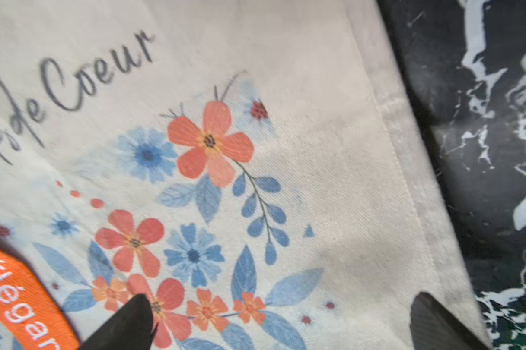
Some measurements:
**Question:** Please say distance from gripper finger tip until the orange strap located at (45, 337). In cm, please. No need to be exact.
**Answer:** 20 cm.

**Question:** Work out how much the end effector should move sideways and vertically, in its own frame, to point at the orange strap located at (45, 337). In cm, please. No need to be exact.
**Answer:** 16 cm left; 11 cm down.

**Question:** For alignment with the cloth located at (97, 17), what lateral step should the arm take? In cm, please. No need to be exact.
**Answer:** 8 cm left.

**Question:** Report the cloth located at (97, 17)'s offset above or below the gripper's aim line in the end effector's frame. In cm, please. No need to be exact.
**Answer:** 8 cm up.

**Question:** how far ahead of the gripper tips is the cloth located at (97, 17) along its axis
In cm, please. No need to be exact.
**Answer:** 7 cm.

